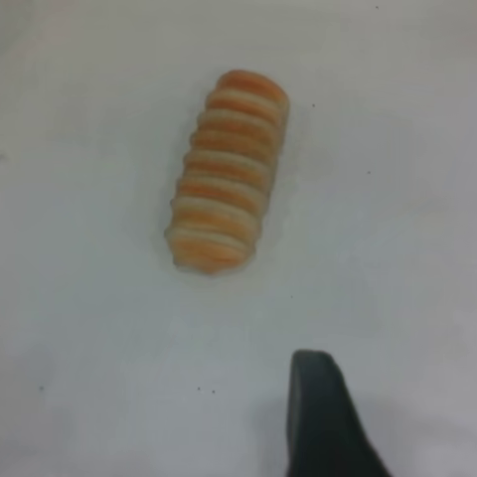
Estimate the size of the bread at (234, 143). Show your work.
Real span ≈ 14.4 cm
Endpoints: (202, 271), (253, 72)
Span in the image = √((253 − 202)² + (271 − 72)²) = 205 px
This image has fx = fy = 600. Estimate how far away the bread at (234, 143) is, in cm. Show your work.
Depth = focal length × real span ÷ span in the image = 600 × 14.4 ÷ 205 = 42.1 cm
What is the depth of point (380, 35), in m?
0.47
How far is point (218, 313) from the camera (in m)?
0.42
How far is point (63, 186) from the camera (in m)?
0.45
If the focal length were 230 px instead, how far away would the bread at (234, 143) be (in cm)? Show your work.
Depth = focal length × real span ÷ span in the image = 230 × 14.4 ÷ 205 = 16.2 cm
